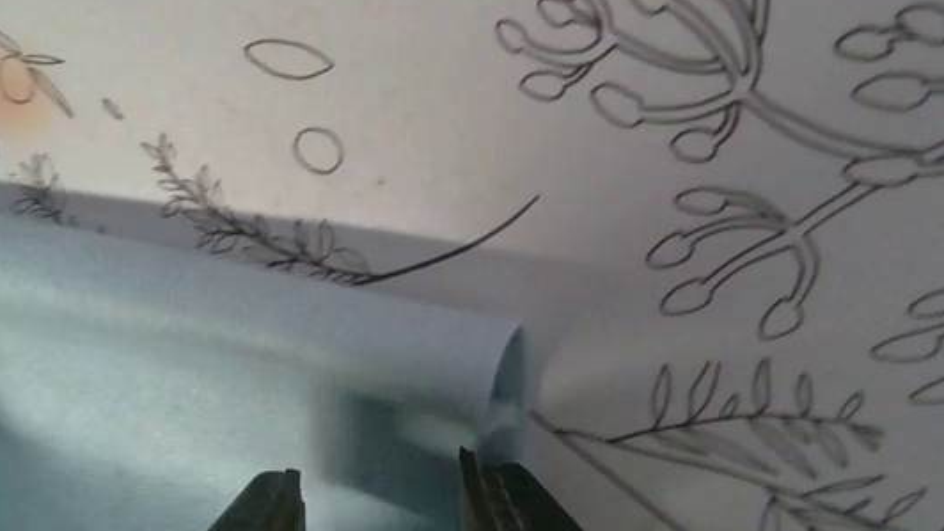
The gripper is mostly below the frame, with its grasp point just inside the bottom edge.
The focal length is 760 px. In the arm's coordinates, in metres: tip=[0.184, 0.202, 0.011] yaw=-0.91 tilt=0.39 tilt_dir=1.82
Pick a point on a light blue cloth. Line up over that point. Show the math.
Light blue cloth: pixel (36, 384)
Where the gripper would land: (407, 492)
Gap right in the picture ~ -0.062 m
Gap up in the picture ~ 0.005 m
Picture right, in the arm's axes = (cos(yaw), sin(yaw)) = (cos(-0.91), sin(-0.91)) = (0.614, -0.790)
Picture up, in the arm's axes = (-sin(yaw), cos(yaw)) = (0.790, 0.614)
Move = gap right * picture right + gap up * picture up = -0.062 * (0.614, -0.790) + 0.005 * (0.790, 0.614) = (-0.034, 0.052) m
Target = tip + move = (0.184, 0.202) + (-0.034, 0.052) = (0.150, 0.254) m
Length of the move = sqrt((-0.034)**2 + 0.052**2) = 0.062 m
Lined up to begin with (within 0.02 m)? 0.062 >= 0.02, so no
